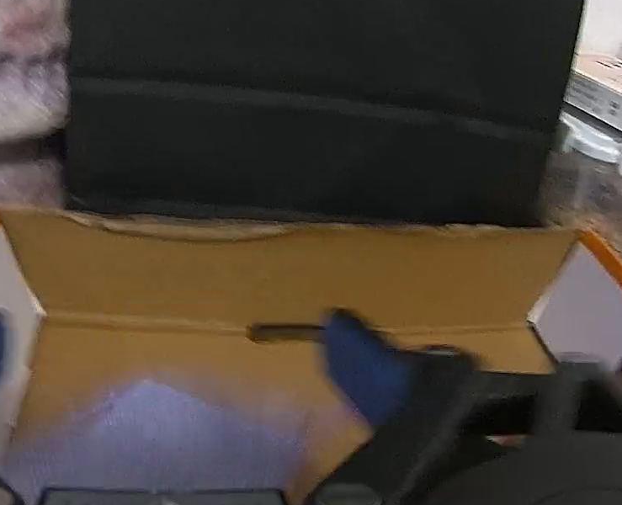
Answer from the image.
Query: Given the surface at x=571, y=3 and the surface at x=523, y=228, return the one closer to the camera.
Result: the surface at x=571, y=3
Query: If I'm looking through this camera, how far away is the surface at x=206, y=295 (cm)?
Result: 31.9 centimetres
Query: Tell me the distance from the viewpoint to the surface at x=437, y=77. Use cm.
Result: 29.7 centimetres
